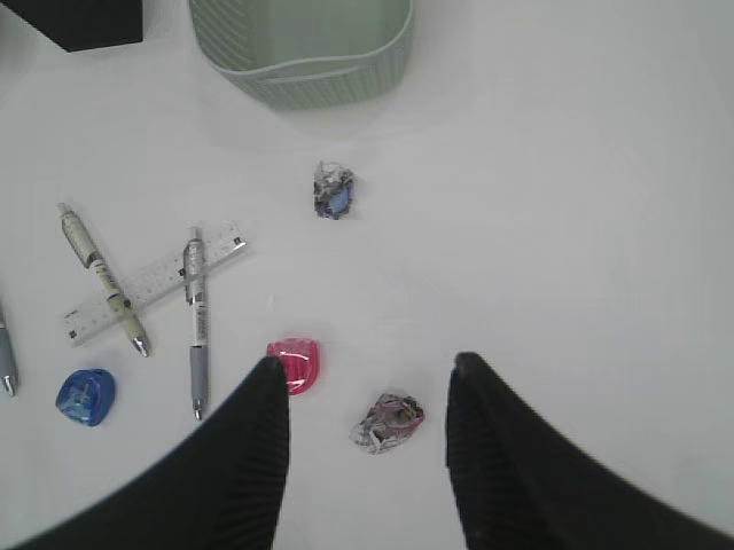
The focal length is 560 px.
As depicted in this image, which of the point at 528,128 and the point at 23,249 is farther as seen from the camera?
the point at 23,249

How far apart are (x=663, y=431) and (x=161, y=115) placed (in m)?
0.453

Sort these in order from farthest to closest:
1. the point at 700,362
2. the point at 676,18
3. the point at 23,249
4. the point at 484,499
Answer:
the point at 23,249, the point at 676,18, the point at 700,362, the point at 484,499

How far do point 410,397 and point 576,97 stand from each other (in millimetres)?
256

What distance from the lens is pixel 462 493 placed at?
0.106m

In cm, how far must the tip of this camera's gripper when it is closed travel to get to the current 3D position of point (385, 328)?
30.4

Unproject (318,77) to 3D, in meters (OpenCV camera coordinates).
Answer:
(-0.034, -0.118, 0.378)

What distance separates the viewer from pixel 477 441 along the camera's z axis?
9.5cm

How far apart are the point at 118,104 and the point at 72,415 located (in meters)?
0.256

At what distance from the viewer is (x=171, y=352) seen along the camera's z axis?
1.459 feet

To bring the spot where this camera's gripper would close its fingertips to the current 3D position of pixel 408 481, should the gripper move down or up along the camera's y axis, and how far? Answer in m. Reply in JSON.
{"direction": "down", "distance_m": 0.139}

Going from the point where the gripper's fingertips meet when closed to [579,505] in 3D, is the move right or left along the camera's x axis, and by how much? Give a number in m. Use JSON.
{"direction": "right", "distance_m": 0.026}

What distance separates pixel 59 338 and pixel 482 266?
13.52 inches

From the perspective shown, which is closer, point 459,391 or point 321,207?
point 459,391

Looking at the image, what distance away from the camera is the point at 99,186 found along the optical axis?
47.5cm

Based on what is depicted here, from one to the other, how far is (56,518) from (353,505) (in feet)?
0.773

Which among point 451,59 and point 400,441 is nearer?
point 400,441

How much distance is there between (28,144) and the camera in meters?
0.491

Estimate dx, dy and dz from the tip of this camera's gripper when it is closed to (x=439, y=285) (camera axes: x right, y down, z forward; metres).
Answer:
(0.054, -0.001, 0.300)

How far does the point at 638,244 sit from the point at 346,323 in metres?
0.219

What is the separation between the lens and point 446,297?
41.9cm

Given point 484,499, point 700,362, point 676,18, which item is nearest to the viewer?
point 484,499

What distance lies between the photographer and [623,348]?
39.6 cm

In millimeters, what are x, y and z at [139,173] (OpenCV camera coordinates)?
(-192, -66, 472)

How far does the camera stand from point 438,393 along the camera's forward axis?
410mm

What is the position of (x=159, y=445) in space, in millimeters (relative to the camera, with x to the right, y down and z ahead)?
(-161, 148, 436)

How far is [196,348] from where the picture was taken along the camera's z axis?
1.416 feet
